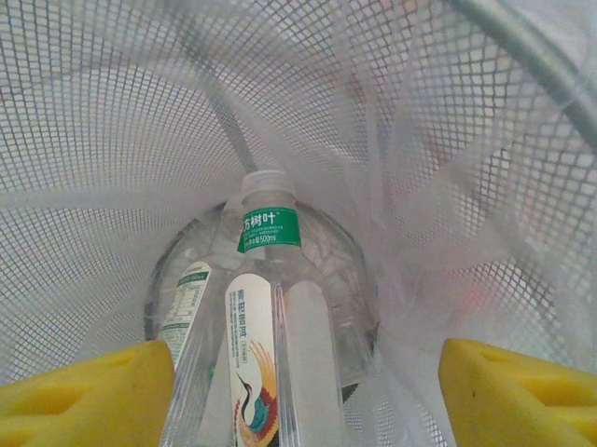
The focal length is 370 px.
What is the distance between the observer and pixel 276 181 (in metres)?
0.265

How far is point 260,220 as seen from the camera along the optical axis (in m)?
0.255

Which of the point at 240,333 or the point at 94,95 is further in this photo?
the point at 240,333

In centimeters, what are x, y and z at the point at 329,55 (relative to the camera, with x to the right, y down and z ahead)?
(1.2, -6.7, 14.6)

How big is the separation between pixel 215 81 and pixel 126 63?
39 millimetres

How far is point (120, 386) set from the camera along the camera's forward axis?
70 mm

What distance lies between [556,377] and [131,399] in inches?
3.30

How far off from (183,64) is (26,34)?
0.055 metres

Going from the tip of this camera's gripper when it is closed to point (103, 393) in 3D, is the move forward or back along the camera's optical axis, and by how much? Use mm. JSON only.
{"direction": "back", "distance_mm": 28}

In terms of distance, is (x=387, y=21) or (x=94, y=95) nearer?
(x=387, y=21)

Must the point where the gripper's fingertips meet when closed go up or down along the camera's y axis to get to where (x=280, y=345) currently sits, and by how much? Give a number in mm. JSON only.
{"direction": "down", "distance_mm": 38}

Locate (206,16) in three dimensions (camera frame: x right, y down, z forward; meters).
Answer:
(-0.033, -0.075, 0.132)

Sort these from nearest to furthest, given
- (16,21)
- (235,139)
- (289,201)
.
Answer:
(16,21) < (235,139) < (289,201)

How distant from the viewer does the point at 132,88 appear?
157 mm

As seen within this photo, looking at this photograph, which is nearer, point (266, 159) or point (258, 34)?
point (258, 34)

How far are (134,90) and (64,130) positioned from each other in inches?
1.33

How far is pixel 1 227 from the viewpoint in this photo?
0.534 feet

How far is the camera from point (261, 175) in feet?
0.871

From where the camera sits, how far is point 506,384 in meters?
0.067

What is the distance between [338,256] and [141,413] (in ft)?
0.898

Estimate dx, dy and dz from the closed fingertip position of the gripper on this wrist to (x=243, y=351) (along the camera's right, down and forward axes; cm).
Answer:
(-3.5, 4.3, 12.7)

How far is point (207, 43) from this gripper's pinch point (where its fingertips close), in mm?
123

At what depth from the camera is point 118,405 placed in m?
0.069

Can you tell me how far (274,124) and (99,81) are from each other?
0.298ft

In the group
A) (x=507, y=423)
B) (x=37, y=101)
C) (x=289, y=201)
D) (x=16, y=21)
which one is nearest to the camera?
(x=507, y=423)

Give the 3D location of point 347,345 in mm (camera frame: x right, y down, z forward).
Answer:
(42, 106, 317)

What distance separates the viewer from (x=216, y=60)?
15.4 centimetres
